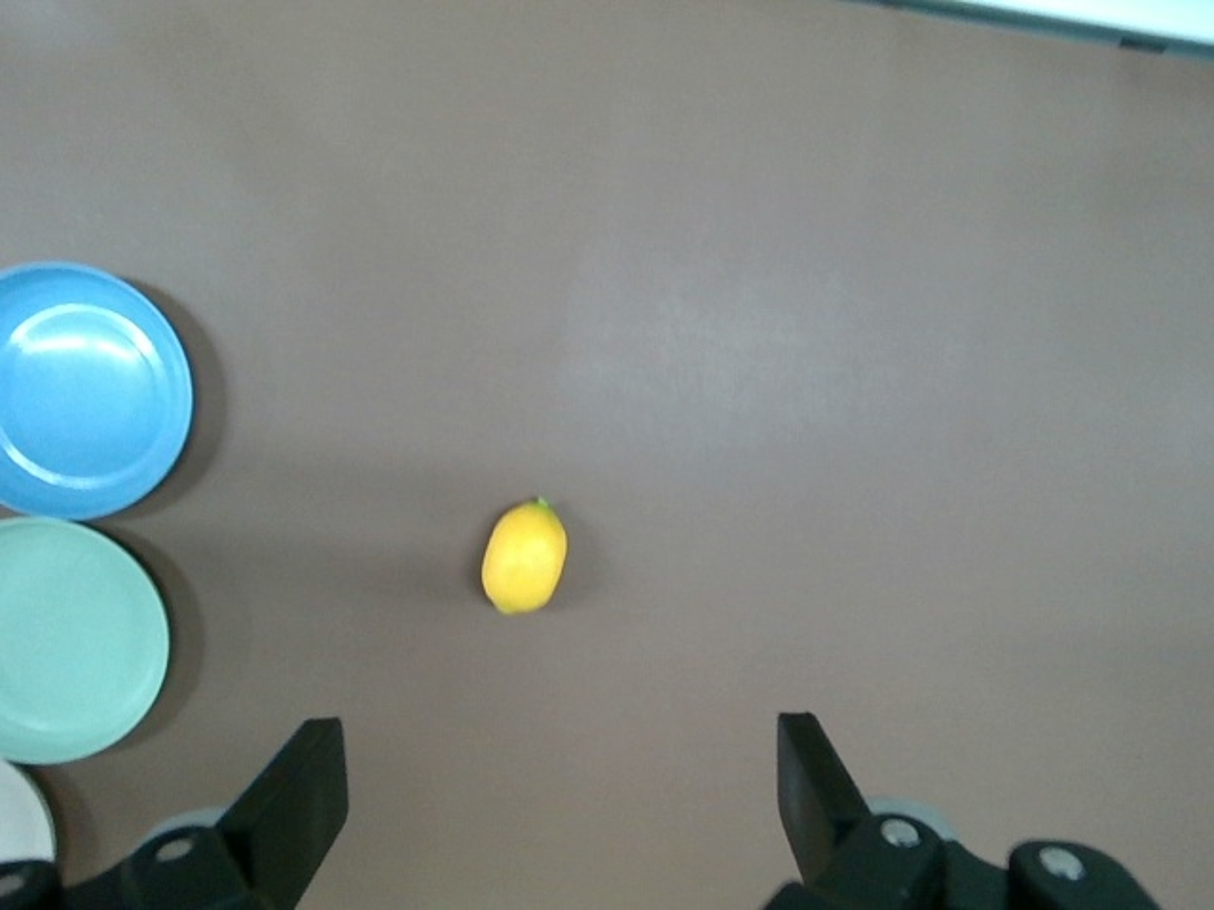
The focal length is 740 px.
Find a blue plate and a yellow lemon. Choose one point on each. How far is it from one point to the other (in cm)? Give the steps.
Blue plate: pixel (95, 370), depth ≈ 57.3 cm
Yellow lemon: pixel (524, 554), depth ≈ 54.8 cm
Gap across the image ≈ 37.0 cm
Depth gap = 57.3 − 54.8 = 2.5 cm
Total distance = √(gap across the image² + depth gap²) = √(37.0² + 2.5²) = 37.1 cm
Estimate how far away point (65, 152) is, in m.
0.571
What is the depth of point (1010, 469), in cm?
61.9
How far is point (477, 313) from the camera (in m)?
0.593
